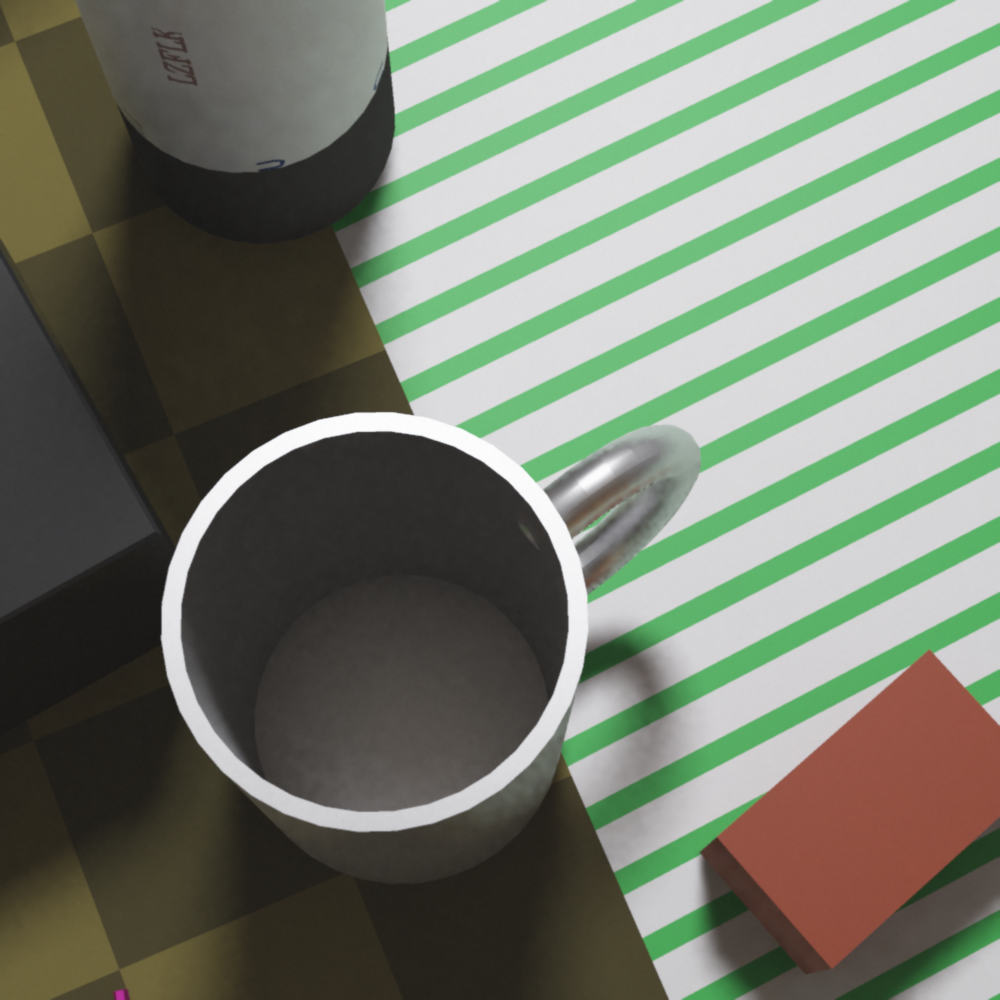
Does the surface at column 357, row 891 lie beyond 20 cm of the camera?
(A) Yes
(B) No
(A) Yes
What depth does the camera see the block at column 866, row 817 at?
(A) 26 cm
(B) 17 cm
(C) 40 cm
(C) 40 cm
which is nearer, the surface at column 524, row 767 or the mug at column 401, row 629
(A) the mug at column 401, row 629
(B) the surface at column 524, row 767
(B) the surface at column 524, row 767
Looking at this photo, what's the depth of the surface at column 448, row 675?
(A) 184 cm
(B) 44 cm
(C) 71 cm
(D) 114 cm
(B) 44 cm
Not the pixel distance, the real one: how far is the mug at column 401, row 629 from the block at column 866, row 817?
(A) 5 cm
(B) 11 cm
(B) 11 cm
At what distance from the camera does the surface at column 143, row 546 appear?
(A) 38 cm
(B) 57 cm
(A) 38 cm
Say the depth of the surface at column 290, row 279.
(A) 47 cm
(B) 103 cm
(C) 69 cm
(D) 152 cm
(A) 47 cm
